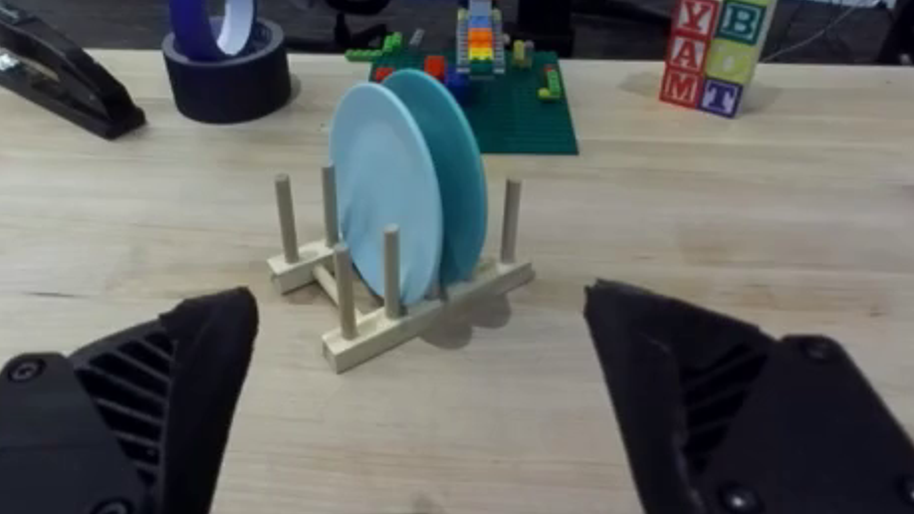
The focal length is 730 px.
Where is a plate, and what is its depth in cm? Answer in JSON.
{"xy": [423, 94], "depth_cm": 35.4}
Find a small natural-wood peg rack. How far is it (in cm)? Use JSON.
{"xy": [371, 333], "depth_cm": 36.8}
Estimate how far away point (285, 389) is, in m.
0.361
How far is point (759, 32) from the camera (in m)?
0.509
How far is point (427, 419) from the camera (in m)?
0.346
